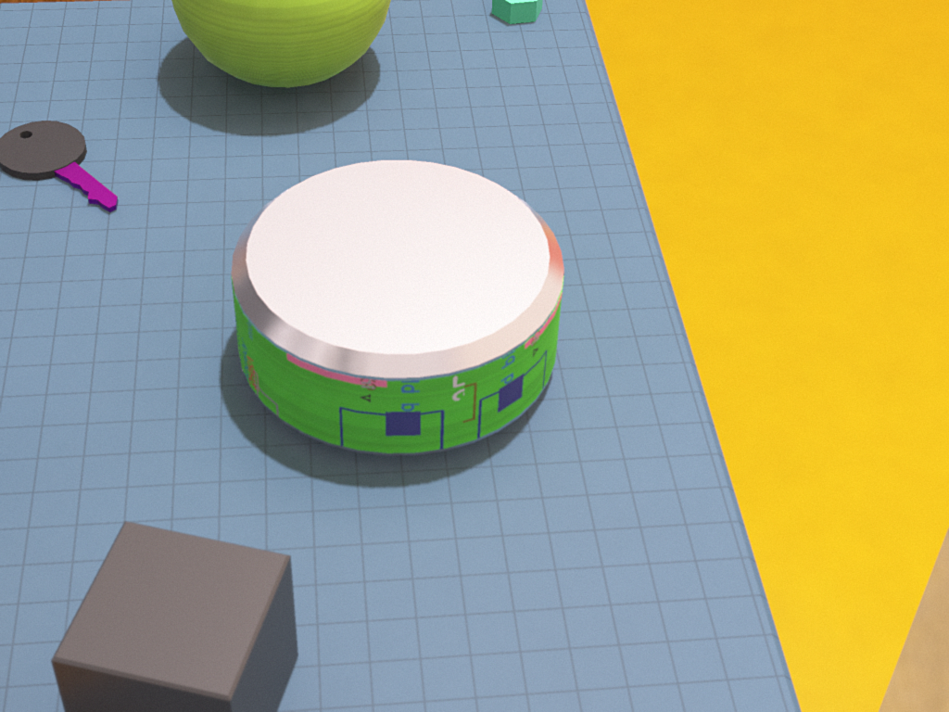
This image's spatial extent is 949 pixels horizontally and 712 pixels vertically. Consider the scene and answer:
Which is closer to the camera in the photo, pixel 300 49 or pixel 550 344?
pixel 550 344

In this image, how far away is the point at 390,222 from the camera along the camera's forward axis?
1.304 ft

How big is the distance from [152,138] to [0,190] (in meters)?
0.05

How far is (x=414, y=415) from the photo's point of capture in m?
0.37

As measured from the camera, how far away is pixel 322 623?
1.139 ft

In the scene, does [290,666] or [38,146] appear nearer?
[290,666]

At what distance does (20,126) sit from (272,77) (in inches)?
3.13

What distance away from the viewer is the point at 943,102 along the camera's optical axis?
192.3 centimetres

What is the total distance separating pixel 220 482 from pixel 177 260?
0.09 metres

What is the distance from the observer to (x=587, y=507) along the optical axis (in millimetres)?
375

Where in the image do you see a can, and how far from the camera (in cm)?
(397, 307), 37.4 cm

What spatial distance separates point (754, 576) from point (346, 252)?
129 mm

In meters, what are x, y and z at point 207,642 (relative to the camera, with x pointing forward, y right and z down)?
(0.298, -0.052, 0.056)

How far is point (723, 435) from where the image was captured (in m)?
1.49

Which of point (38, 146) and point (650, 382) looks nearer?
point (650, 382)

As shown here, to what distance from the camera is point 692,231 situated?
1.72m

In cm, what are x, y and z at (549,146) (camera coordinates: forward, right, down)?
(48.4, 2.4, -6.6)

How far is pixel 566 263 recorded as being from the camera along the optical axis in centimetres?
44.2
